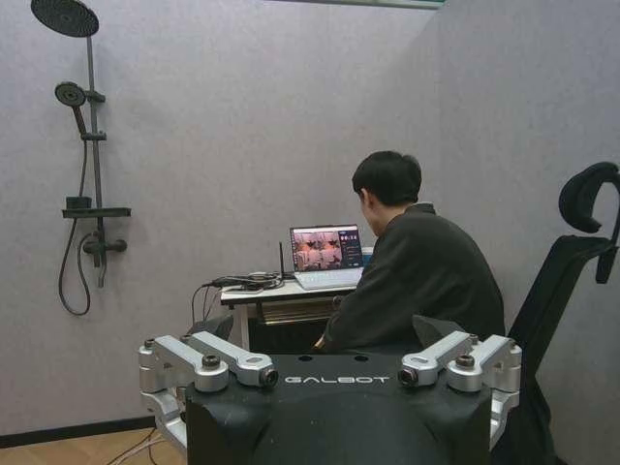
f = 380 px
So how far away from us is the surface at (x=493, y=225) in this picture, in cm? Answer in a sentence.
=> The surface at (x=493, y=225) has a depth from the camera of 172.1 centimetres.
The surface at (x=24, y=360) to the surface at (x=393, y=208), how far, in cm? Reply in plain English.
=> Straight-line distance, the surface at (x=24, y=360) to the surface at (x=393, y=208): 185.6 centimetres.
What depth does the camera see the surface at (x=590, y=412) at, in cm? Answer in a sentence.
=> The depth of the surface at (x=590, y=412) is 130.0 centimetres.
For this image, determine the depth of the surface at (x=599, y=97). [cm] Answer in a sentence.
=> The surface at (x=599, y=97) sits 120.6 centimetres from the camera.
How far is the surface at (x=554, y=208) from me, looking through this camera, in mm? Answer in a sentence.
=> The z-distance from the camera to the surface at (x=554, y=208) is 1375 millimetres.
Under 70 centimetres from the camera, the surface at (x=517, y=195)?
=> no
